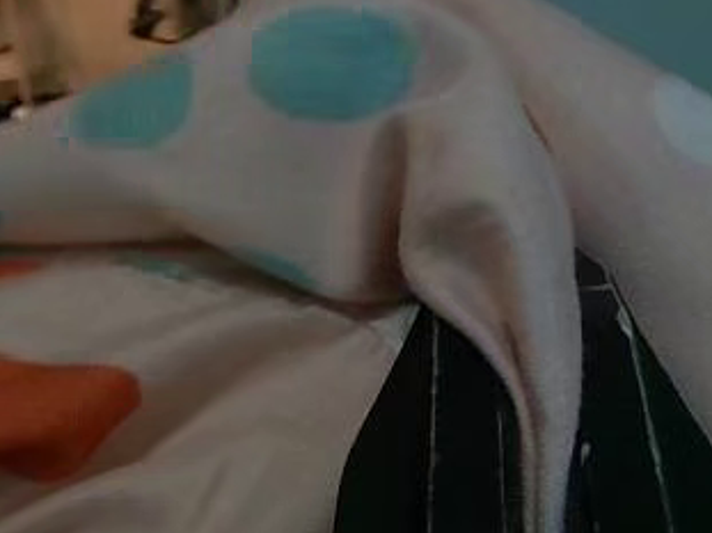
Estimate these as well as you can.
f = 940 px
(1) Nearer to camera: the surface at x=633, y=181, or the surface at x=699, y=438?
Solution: surface at x=699, y=438
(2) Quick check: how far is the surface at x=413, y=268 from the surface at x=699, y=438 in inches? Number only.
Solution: 1.2
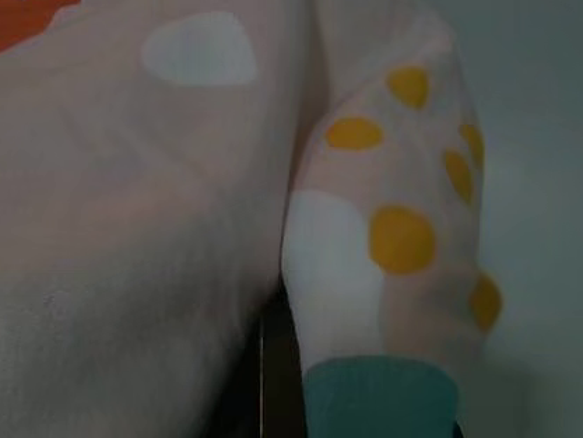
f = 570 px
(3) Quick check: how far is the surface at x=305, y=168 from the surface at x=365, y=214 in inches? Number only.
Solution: 0.6
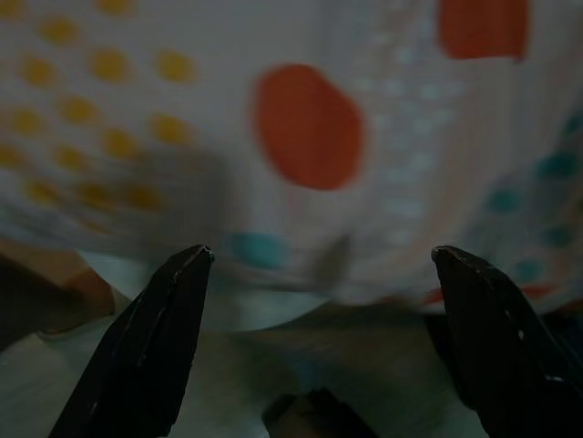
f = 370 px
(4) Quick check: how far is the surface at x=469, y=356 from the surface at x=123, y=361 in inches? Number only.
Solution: 3.1
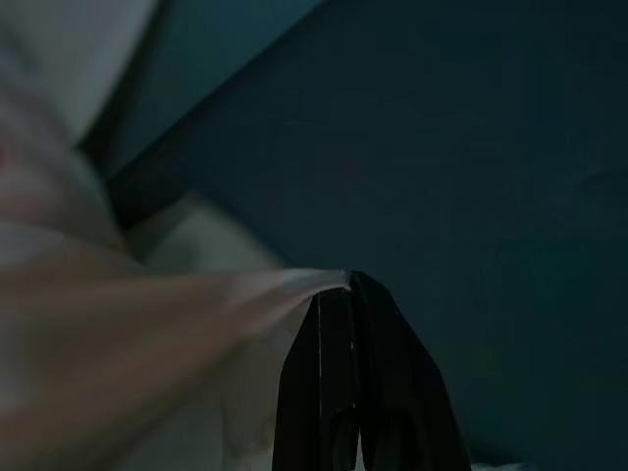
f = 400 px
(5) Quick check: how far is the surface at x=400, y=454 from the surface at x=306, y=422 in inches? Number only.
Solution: 0.6
